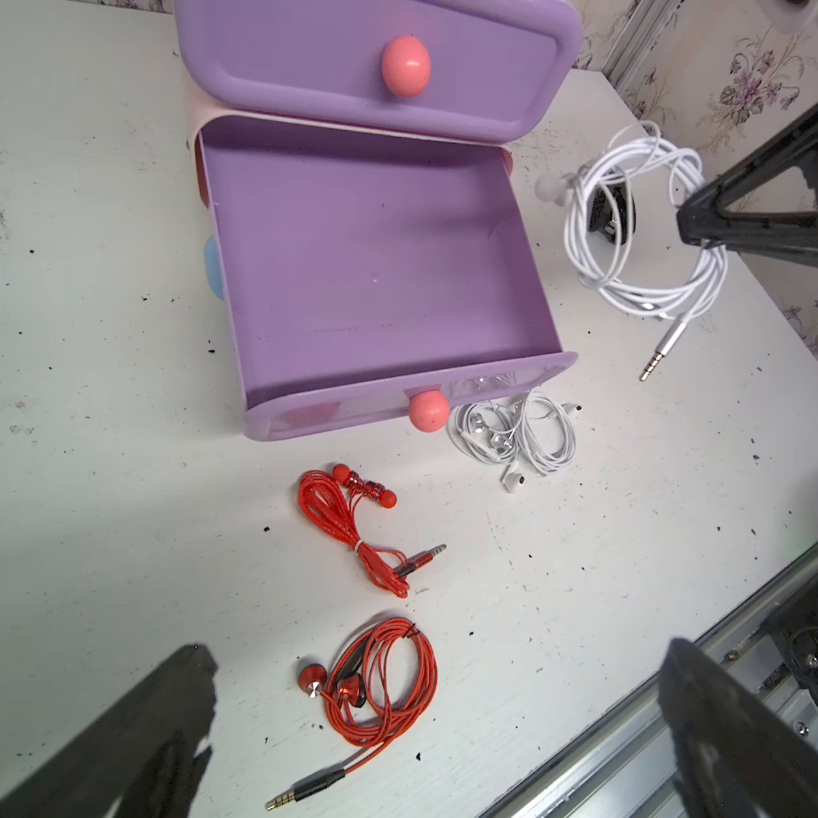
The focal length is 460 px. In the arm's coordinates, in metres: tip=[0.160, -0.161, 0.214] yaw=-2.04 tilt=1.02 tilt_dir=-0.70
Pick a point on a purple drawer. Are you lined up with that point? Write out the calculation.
Purple drawer: at (288, 58)
Spot straight below the gripper: (316, 672)
Error right in the picture ~ -0.061 m
Error up in the picture ~ 0.235 m
Picture right, in the arm's axes = (cos(yaw), sin(yaw)) = (cos(-2.04), sin(-2.04)) = (-0.452, -0.892)
Picture up, in the arm's axes = (-sin(yaw), cos(yaw)) = (0.892, -0.452)
Move = error right * picture right + error up * picture up = -0.061 * (-0.452, -0.892) + 0.235 * (0.892, -0.452) = (0.237, -0.052) m
New position = tip + move = (0.160, -0.161) + (0.237, -0.052) = (0.397, -0.213) m
Distance to move = sqrt(0.237**2 + (-0.052)**2) = 0.243 m
Lined up (within 0.02 m)? 0.243 >= 0.02, so no
